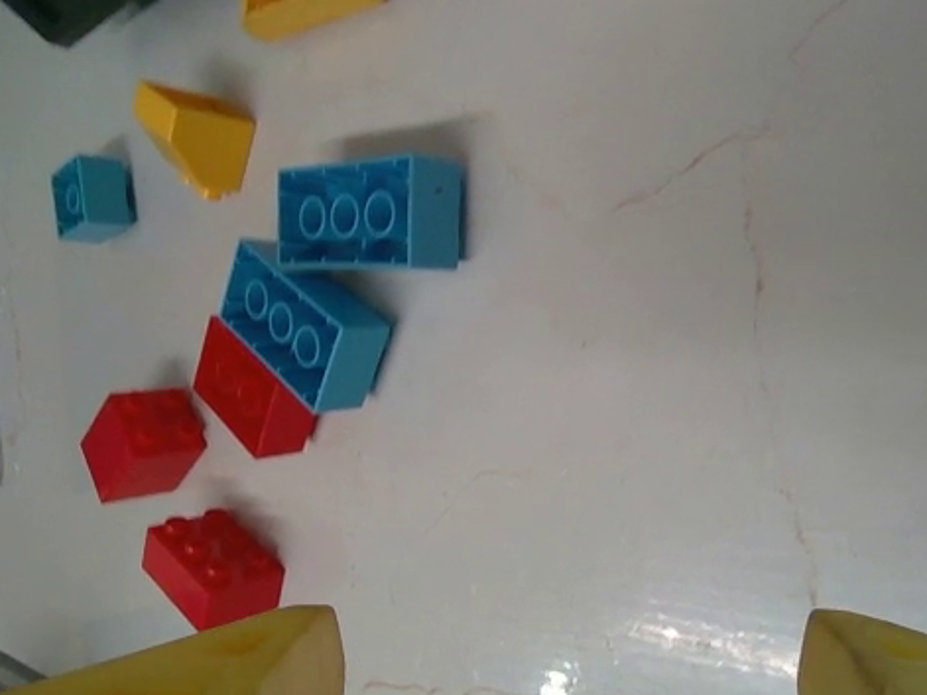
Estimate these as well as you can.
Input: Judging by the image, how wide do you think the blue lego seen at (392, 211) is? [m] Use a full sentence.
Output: For the blue lego seen at (392, 211), the width is 0.031m.
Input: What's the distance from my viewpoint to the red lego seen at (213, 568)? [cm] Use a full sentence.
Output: The range from the camera to the red lego seen at (213, 568) is 28.1cm.
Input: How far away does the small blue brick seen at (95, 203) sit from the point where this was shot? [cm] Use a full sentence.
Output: From where the picture was taken, the small blue brick seen at (95, 203) is about 34.1cm away.
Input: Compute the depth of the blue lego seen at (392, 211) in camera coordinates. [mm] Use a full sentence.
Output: The blue lego seen at (392, 211) is at a depth of 218mm.
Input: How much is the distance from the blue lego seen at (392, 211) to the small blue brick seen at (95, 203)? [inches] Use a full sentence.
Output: Taking depth into account, the blue lego seen at (392, 211) and the small blue brick seen at (95, 203) are 8.0in apart.
